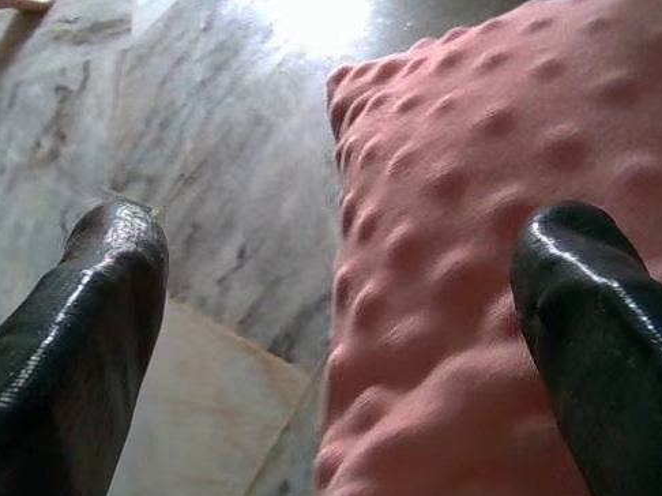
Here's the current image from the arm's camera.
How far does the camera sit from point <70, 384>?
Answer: Looks like 62 millimetres.
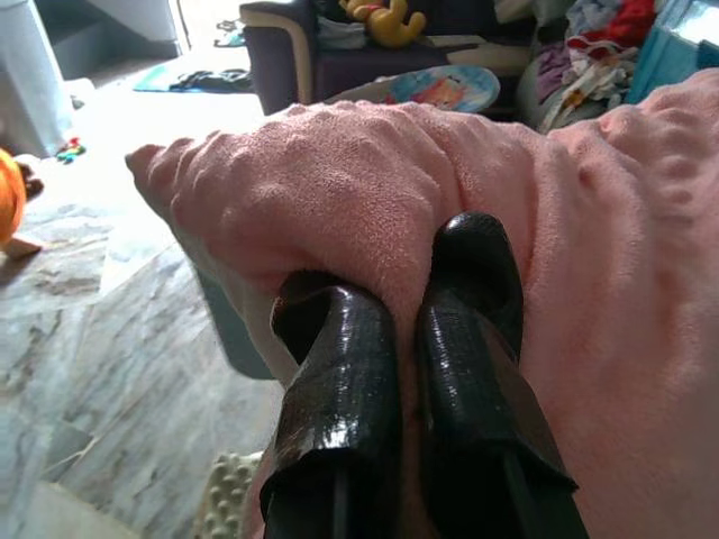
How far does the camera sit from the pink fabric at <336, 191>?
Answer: Looks like 91 millimetres.
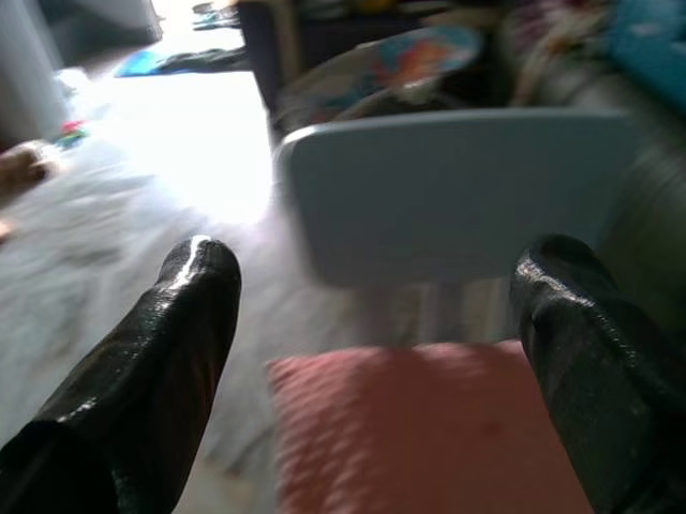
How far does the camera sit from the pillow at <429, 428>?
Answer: Looks like 427 millimetres.
